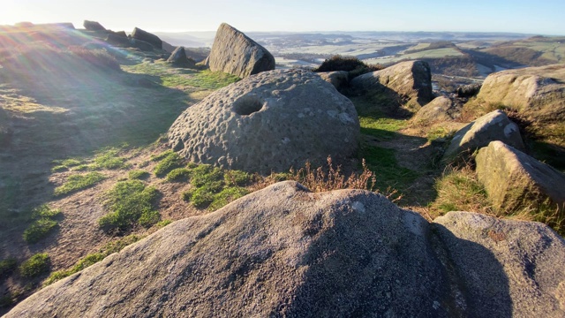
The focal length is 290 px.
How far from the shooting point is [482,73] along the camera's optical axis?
222 feet

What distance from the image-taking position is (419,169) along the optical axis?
9.84 metres

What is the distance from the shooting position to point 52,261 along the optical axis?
6.21 meters

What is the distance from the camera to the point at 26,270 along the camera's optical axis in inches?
233

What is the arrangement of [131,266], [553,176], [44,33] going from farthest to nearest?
1. [44,33]
2. [553,176]
3. [131,266]

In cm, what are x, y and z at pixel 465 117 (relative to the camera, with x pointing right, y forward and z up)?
(835, 1305, 187)

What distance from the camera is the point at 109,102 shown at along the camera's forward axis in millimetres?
16297

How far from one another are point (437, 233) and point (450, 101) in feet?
42.9

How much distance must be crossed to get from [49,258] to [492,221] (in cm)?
854

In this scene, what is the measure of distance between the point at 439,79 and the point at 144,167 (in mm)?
49235

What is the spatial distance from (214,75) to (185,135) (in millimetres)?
14896

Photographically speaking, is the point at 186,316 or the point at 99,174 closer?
the point at 186,316

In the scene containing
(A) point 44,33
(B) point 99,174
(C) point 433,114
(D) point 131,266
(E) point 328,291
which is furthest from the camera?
(A) point 44,33

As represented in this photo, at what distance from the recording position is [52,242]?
6758mm

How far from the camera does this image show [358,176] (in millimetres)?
8961

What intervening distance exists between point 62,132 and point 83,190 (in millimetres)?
5422

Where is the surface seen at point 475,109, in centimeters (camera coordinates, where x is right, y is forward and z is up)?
(885, 1312, 229)

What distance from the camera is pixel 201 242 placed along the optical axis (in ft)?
13.7

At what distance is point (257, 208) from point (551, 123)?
11.3 meters

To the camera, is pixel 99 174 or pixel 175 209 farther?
pixel 99 174

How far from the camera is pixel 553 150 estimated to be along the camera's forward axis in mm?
9430

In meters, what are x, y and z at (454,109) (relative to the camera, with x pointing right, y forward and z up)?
(8.58, 14.30, 2.45)

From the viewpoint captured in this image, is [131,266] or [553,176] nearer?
[131,266]
